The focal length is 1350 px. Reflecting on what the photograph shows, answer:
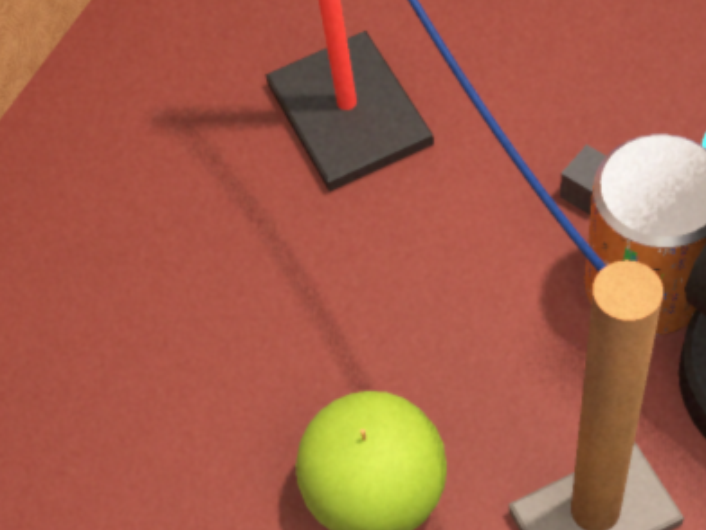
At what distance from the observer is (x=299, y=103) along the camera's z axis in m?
0.913

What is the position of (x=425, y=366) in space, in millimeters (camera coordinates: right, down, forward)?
(44, 62, 819)

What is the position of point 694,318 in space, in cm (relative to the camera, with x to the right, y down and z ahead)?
(19.6, 3.1, 78.1)

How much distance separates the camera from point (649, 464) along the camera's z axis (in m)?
0.759

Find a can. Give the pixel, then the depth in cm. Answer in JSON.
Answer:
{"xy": [658, 213], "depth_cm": 72.9}

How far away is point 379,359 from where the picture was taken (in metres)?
0.825

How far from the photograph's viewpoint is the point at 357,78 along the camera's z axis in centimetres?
91.9

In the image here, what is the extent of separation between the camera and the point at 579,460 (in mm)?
675

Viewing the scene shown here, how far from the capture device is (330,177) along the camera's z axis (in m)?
0.880

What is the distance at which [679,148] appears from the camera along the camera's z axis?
74.9cm

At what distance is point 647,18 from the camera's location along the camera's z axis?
0.938 m
